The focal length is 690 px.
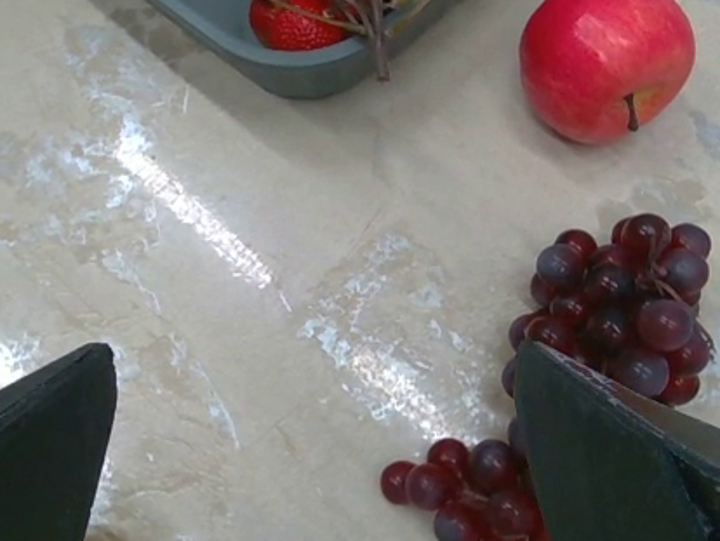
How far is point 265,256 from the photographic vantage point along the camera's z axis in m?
0.359

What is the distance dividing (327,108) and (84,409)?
286 mm

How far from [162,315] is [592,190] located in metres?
0.234

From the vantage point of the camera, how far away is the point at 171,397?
338mm

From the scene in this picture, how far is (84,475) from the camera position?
4.97 inches

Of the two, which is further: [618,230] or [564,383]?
[618,230]

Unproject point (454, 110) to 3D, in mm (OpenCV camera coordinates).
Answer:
(52, -88, 383)

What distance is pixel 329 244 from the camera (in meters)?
0.361

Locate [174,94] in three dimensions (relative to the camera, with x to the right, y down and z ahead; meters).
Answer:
(-0.107, -0.102, 0.390)

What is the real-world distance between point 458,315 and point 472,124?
0.109m

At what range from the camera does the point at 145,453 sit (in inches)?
13.00

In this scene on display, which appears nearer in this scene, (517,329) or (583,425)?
(583,425)

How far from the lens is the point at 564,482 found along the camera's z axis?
0.121 metres

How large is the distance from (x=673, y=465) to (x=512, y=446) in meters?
0.215

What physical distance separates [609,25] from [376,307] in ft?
0.557

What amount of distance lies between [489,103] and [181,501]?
26.4 cm

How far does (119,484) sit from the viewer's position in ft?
1.070

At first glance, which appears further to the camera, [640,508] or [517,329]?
[517,329]

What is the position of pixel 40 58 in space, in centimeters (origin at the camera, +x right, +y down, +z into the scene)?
(-19.2, -12.8, 40.0)

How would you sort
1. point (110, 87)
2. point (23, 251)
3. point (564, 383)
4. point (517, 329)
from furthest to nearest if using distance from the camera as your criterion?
1. point (110, 87)
2. point (23, 251)
3. point (517, 329)
4. point (564, 383)

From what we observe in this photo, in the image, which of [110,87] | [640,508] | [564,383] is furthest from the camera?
[110,87]

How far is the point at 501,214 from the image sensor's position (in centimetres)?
36.4

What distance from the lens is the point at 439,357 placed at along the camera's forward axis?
0.342m
